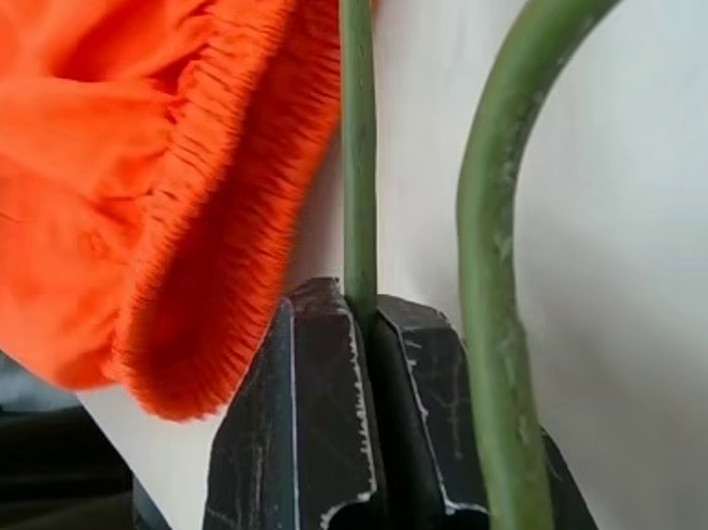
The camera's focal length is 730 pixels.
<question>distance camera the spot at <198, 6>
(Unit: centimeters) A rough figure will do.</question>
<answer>13 centimeters.</answer>
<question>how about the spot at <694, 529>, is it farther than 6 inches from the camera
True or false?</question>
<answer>False.</answer>
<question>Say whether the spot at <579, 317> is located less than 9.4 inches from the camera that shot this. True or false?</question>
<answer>True.</answer>
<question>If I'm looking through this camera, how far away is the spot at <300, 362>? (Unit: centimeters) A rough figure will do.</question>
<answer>7 centimeters.</answer>
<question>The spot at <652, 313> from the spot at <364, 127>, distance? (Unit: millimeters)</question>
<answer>48 millimeters.</answer>
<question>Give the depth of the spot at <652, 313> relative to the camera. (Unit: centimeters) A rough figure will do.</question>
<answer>10 centimeters.</answer>
